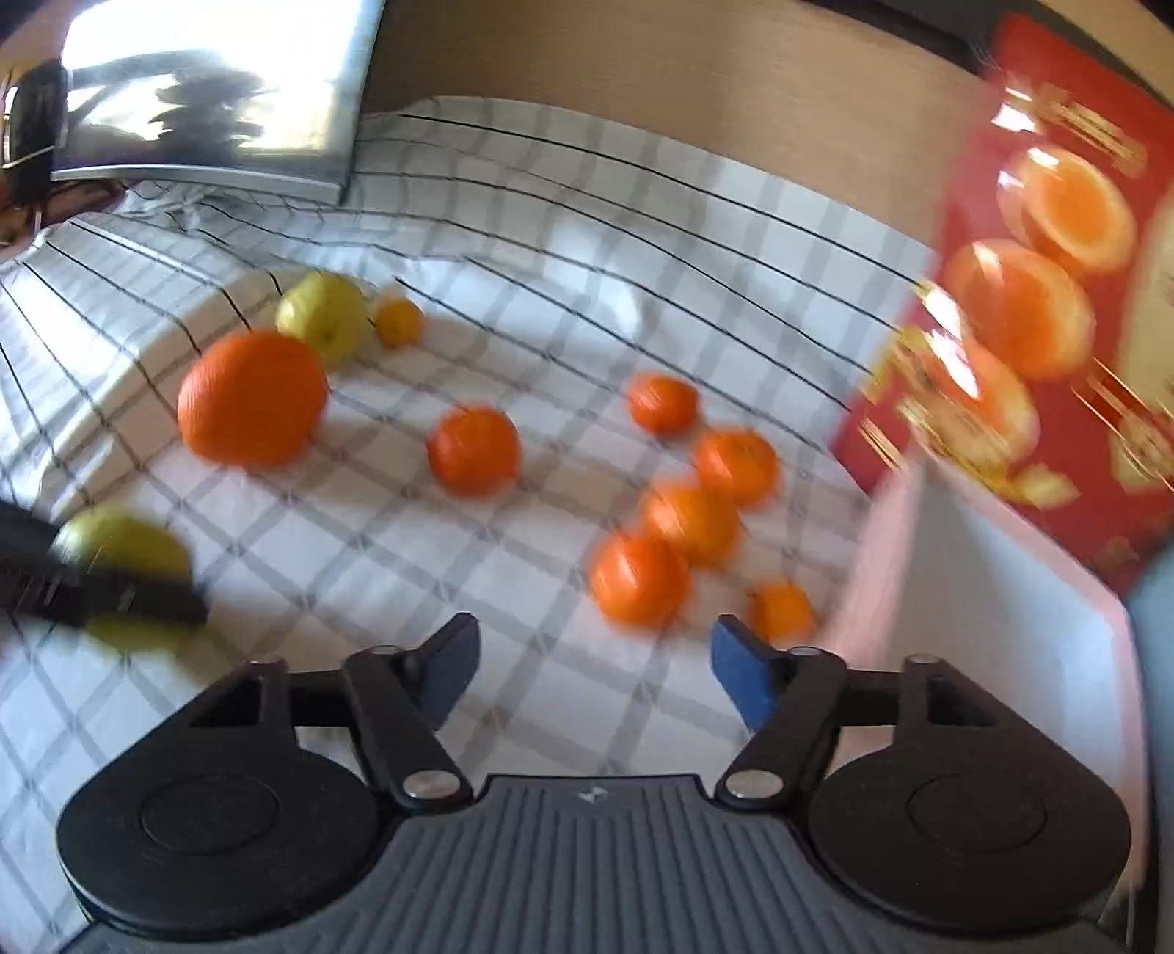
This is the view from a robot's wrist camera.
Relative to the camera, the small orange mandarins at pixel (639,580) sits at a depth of 8.3 in.
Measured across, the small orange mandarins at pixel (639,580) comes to 1.7 in.
